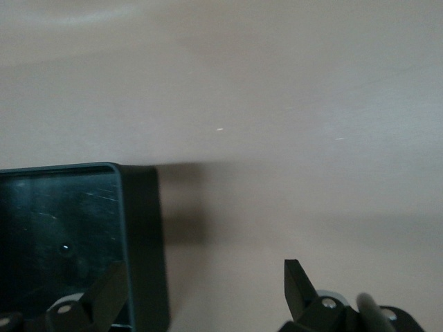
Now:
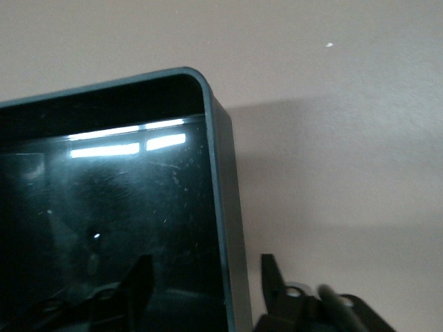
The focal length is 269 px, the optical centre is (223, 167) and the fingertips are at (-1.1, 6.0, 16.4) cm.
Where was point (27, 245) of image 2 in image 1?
[15, 250]
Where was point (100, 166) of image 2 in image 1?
[69, 198]
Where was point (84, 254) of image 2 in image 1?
[56, 260]
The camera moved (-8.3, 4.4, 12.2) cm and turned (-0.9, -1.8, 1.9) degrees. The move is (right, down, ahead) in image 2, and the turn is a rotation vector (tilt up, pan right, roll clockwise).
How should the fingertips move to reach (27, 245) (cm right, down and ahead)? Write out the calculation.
In image 1: (15, 250)
Lens distortion: small
Without the rotation = (15, 250) rotated by (0.9, 1.8, -1.9) degrees = (32, 250)
Disparity in x = 32 - 27 = 5 px, too small to triangulate
Estimated depth ≈ 28.0 cm
Right of the camera ≈ -20.7 cm
Down from the camera ≈ 8.3 cm
From the fingertips = (right, down, depth) - fingertips = (-20.7, 8.3, 28.0) - (-1.1, 6.0, 16.4) = (-19.6, 2.3, 11.6) cm
Between the fingers? no
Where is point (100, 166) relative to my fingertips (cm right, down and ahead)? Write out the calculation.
In image 1: (69, 198)
Lens distortion: small
Without the rotation = (69, 198) rotated by (0.9, 1.8, -1.9) degrees = (81, 198)
Disparity in y = 198 - 166 = 32 px
Pixels from centre = 198 - 167 = 31 px
Depth = (focal length * move down - pixels from centre * move ahead) / disparity = (269 * 4.4 - 31 * 12.2) / 32 = (1183.6 - 378.2) / 32 = 805.4 / 32 = 25.2 cm
Right of the camera = (x - centre x) * depth / focal length = (100 - 223) * 25.2 / 269 = -11.5 cm
Down from the camera = (y - centre y) * depth / focal length = (166 - 167) * 25.2 / 269 = -0.1 cm
From the fingertips = (right, down, depth) - fingertips = (-11.5, -0.1, 25.2) - (-1.1, 6.0, 16.4) = (-10.4, -6.1, 8.8) cm
Between the fingers? no
